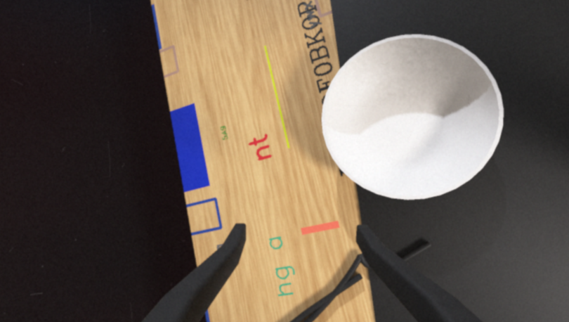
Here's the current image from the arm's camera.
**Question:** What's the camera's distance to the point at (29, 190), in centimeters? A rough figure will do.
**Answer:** 38cm.

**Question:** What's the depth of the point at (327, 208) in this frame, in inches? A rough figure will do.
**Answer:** 11in.

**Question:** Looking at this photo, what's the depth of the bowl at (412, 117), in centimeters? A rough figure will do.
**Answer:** 26cm.

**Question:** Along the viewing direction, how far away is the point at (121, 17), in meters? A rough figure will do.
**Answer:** 0.65m.

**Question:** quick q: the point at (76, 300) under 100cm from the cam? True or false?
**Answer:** True.

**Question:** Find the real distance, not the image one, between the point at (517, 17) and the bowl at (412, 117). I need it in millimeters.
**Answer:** 133mm.

